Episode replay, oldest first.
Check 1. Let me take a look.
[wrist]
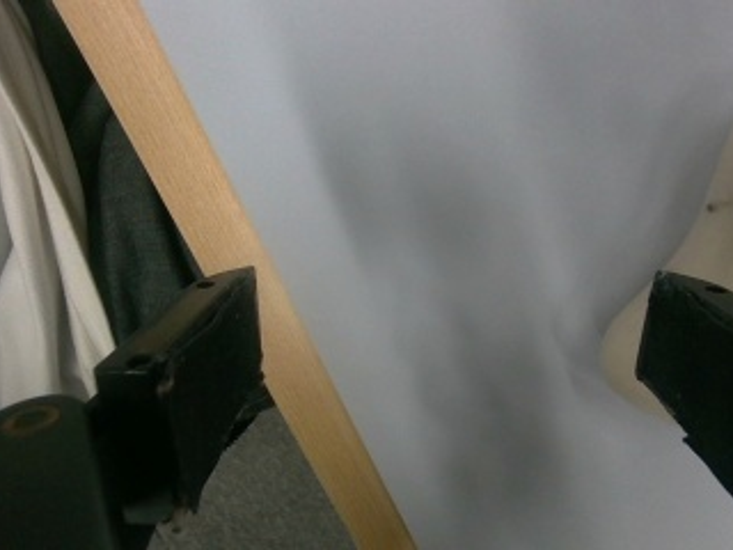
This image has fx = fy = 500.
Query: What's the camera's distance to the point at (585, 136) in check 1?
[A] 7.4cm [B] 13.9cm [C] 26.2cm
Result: [B] 13.9cm
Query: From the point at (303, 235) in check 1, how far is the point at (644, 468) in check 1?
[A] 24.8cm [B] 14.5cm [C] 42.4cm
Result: [B] 14.5cm
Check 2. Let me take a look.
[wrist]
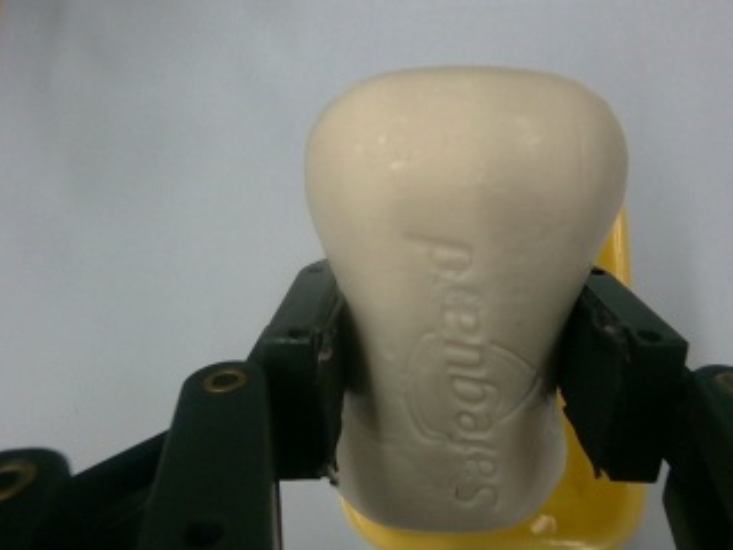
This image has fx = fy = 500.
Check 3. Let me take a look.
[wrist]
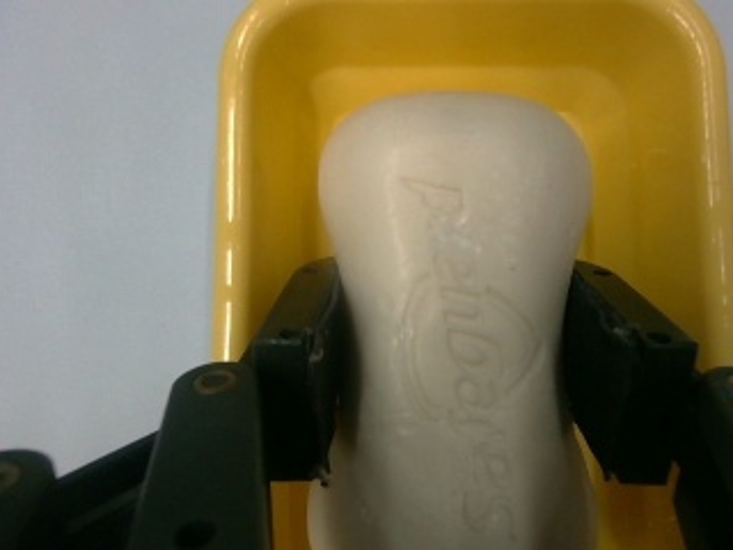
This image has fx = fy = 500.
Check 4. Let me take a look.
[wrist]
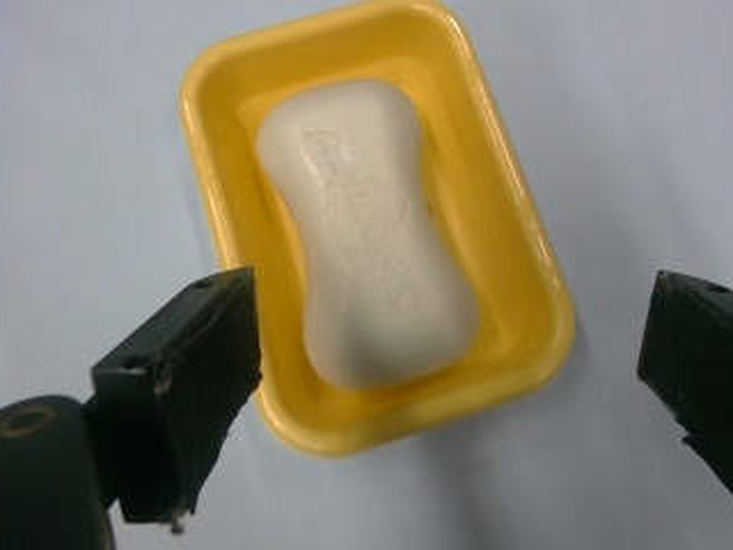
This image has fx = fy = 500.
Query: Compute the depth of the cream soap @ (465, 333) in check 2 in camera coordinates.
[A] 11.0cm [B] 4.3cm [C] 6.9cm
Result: [C] 6.9cm
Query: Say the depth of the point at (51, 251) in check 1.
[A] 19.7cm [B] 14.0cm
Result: [A] 19.7cm
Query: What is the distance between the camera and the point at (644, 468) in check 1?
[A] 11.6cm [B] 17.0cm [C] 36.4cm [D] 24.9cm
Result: [B] 17.0cm
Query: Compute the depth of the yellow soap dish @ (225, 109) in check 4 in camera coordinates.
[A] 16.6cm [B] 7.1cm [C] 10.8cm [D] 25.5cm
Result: [A] 16.6cm
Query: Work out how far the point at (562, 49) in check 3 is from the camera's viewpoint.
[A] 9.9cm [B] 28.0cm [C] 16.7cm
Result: [A] 9.9cm
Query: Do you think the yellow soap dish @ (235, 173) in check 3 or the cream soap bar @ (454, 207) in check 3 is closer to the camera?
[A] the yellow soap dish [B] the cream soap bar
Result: [B] the cream soap bar
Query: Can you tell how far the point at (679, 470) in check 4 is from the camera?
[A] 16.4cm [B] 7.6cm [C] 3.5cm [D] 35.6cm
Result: [A] 16.4cm
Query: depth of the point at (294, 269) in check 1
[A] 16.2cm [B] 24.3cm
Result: [A] 16.2cm
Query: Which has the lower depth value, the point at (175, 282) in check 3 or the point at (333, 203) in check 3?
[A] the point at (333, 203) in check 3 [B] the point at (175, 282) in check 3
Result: [A] the point at (333, 203) in check 3
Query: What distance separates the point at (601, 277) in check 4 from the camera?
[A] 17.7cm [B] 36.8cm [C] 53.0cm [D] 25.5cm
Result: [A] 17.7cm
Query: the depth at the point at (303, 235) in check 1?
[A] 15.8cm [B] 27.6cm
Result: [A] 15.8cm
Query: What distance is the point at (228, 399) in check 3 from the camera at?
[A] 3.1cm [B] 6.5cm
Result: [B] 6.5cm
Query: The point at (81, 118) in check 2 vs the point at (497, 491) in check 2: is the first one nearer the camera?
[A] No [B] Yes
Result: [A] No
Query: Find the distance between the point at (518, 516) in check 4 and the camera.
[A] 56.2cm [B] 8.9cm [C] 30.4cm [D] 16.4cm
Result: [D] 16.4cm
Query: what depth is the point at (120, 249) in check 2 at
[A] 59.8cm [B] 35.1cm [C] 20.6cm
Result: [C] 20.6cm
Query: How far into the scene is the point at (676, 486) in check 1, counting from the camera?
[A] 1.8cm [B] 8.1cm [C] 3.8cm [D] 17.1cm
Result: [D] 17.1cm
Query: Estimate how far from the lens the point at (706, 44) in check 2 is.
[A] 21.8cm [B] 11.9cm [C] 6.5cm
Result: [A] 21.8cm
